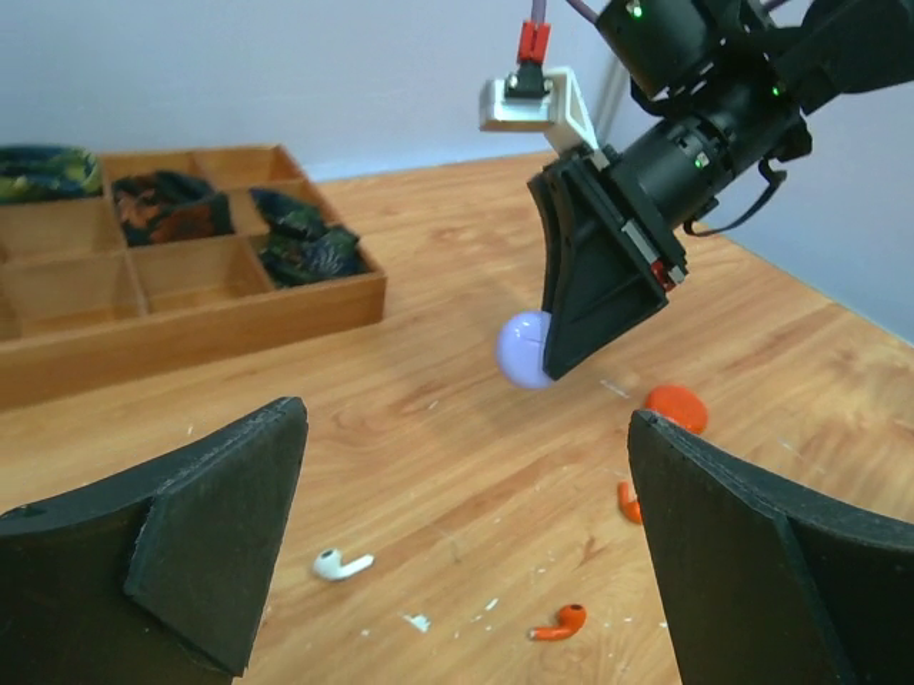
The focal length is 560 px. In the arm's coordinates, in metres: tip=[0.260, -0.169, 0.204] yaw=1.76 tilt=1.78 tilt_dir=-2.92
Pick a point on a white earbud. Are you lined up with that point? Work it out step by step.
White earbud: pixel (333, 567)
Spot straight below the gripper: below the picture
Gap right in the picture: about -0.043 m
Gap up in the picture: about 0.055 m
Picture right, in the arm's axes = (cos(yaw), sin(yaw)) = (cos(1.76), sin(1.76)) = (-0.188, 0.982)
Picture up, in the arm's axes = (-sin(yaw), cos(yaw)) = (-0.982, -0.188)
Move = gap right * picture right + gap up * picture up = -0.043 * (-0.188, 0.982) + 0.055 * (-0.982, -0.188) = (-0.046, -0.053) m
Target = tip + move = (0.260, -0.169) + (-0.046, -0.053) = (0.214, -0.222) m
Distance to move = sqrt((-0.046)^2 + (-0.053)^2) = 0.070 m
Lined up (within 0.02 m)? 0.070 >= 0.02, so no
